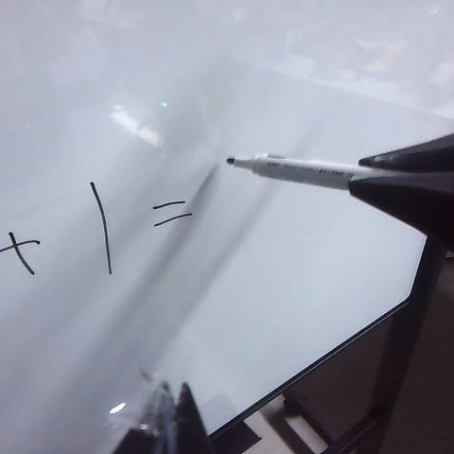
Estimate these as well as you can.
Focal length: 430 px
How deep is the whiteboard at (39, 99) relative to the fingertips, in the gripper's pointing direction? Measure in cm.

15.9 cm

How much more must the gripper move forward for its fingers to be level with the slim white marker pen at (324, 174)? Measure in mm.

175 mm

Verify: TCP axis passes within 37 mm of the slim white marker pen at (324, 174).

Nope

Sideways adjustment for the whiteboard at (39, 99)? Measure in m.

0.082 m left

